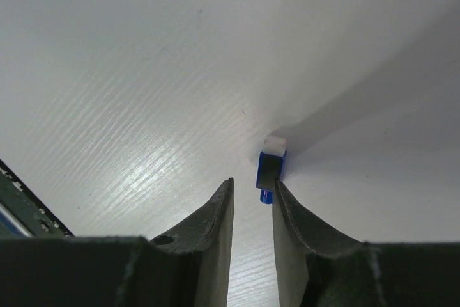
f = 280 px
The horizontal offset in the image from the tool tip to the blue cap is 0.7 cm to the right.
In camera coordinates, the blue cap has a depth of 16.5 cm.
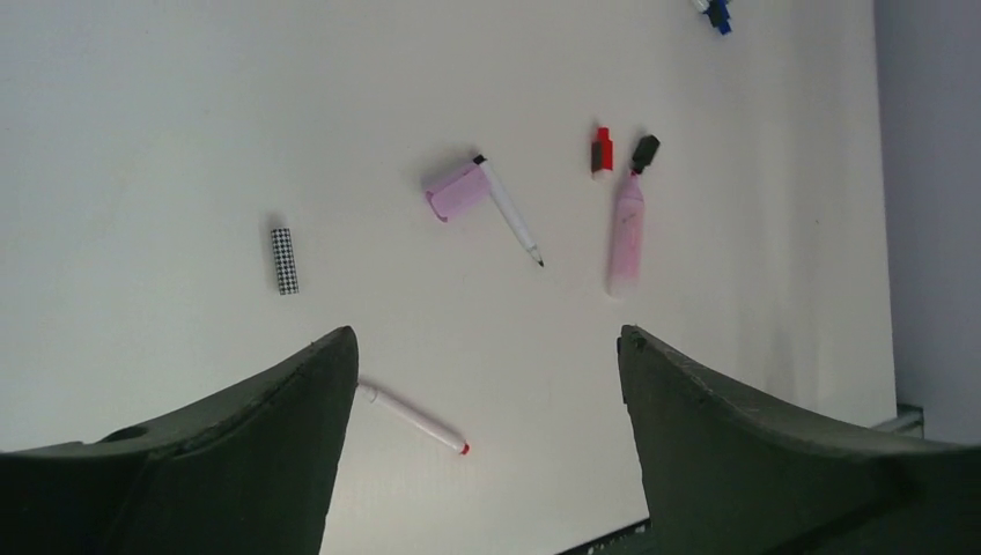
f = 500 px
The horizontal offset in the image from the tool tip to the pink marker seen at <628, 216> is 10.7 cm to the right.
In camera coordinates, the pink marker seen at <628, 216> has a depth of 38.4 cm.
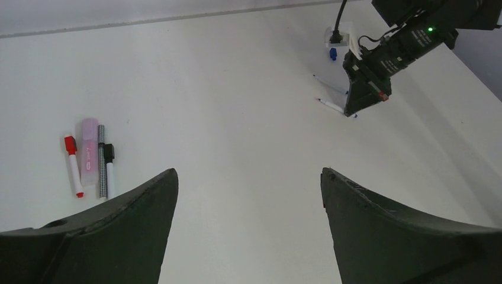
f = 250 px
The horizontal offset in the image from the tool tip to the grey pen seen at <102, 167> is 23.5 cm to the left.
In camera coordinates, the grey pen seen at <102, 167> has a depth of 39.8 cm.
